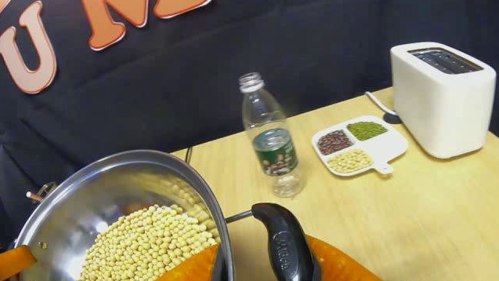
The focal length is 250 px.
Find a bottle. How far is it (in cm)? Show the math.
Pixel: (264, 118)
Edge pixels: (251, 141), (288, 129)
Size in pixels = √((288 − 251)² + (141 − 129)²) = 39 px
Actual size ≈ 5.5 cm
Distance = focal length × actual size / size in pixels = 250 × 5.5 / 39 = 35.3 cm
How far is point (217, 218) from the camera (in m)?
0.13
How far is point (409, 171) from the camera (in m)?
0.36
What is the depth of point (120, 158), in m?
0.22
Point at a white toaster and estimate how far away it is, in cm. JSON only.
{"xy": [441, 78], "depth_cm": 28.7}
